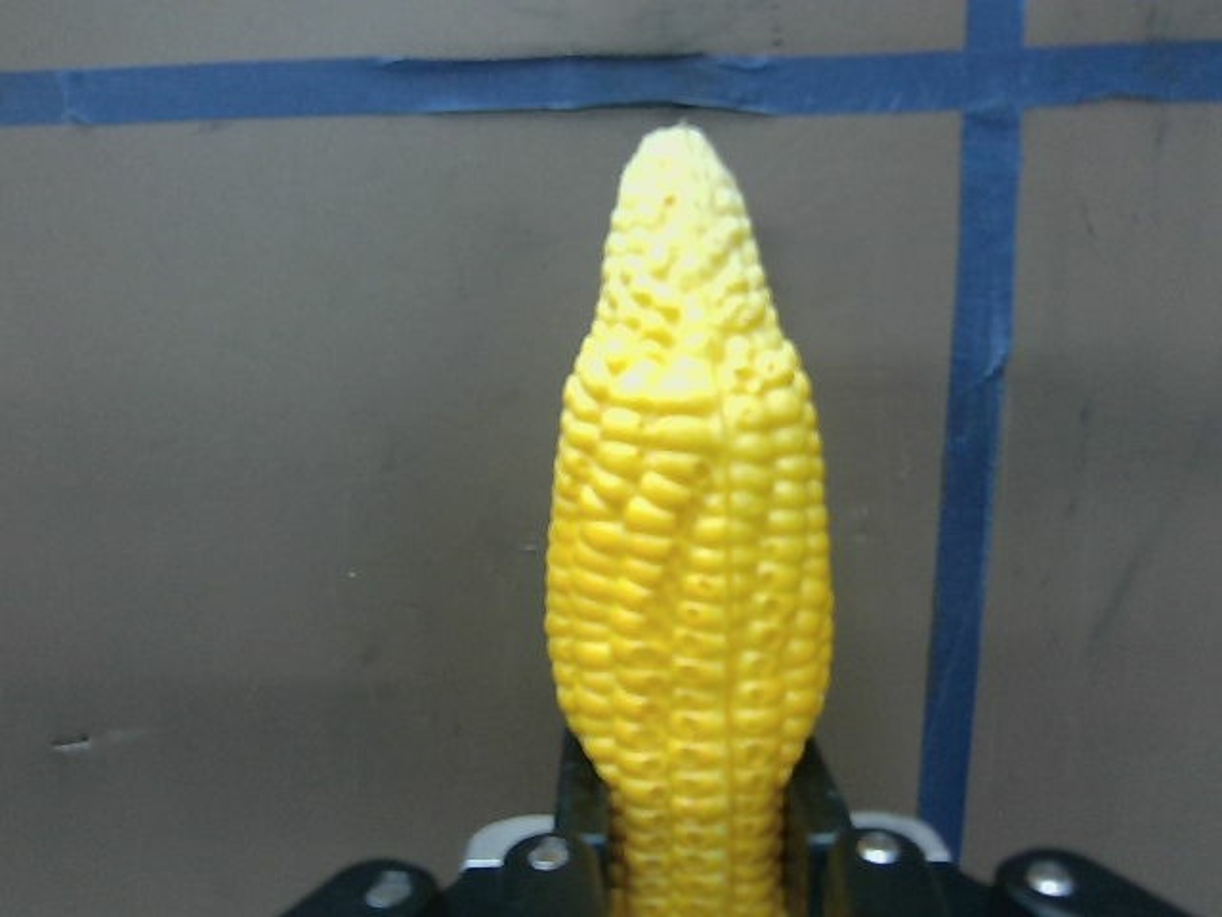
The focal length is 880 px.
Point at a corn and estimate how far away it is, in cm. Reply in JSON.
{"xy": [690, 583], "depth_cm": 12.3}
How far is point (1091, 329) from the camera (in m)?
0.164
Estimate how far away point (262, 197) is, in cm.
17.2
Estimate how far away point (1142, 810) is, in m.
0.183
